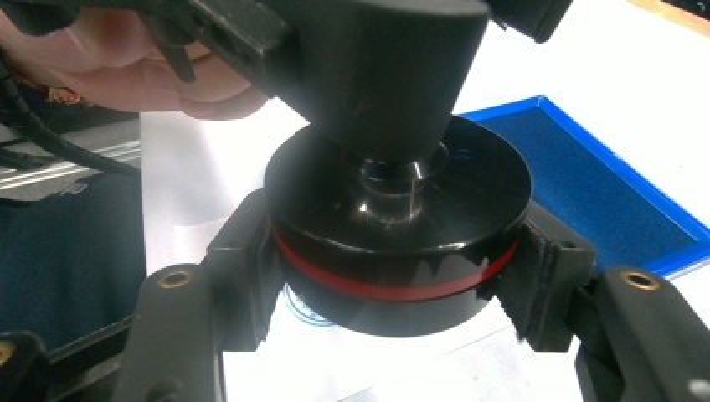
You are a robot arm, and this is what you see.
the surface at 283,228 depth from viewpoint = 7.4 cm
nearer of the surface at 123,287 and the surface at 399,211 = the surface at 399,211
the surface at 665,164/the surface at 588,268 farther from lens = the surface at 665,164
